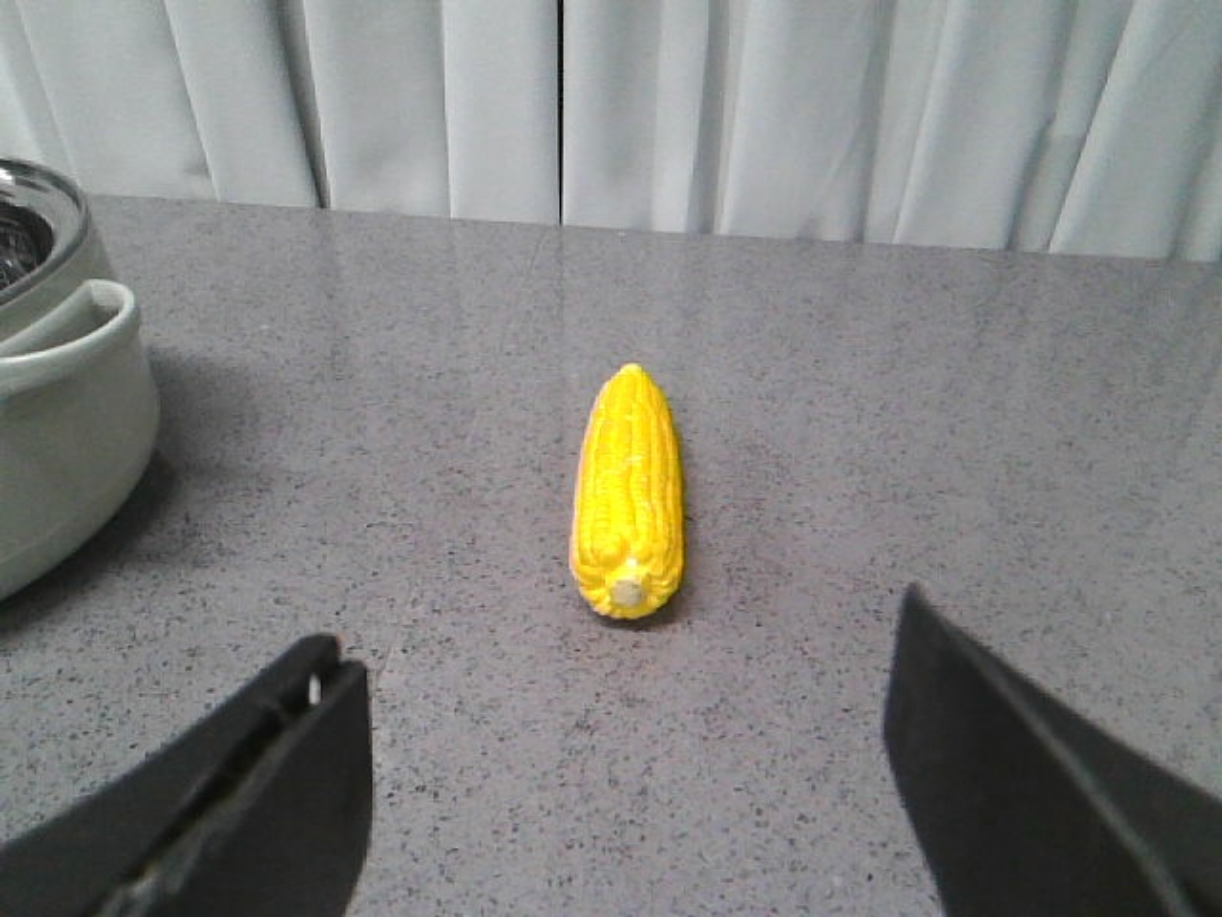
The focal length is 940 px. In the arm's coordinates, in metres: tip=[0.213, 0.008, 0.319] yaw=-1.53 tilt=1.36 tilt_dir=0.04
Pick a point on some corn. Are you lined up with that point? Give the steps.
Corn: at (625, 545)
Where the gripper would land if lowered straight down: below the image
Gap right in the image: about 0.001 m
Gap up in the image: about 0.219 m
Image right, in the arm's axes = (cos(yaw), sin(yaw)) = (cos(-1.53), sin(-1.53)) = (0.041, -0.999)
Image up, in the arm's axes = (-sin(yaw), cos(yaw)) = (0.999, 0.041)
Move = gap right * image right + gap up * image up = 0.001 * (0.041, -0.999) + 0.219 * (0.999, 0.041) = (0.219, 0.008) m
New position = tip + move = (0.213, 0.008) + (0.219, 0.008) = (0.432, 0.016) m
Distance to move = sqrt(0.219^2 + 0.008^2) = 0.219 m
Lined up (within 0.02 m)? 0.219 >= 0.02, so no
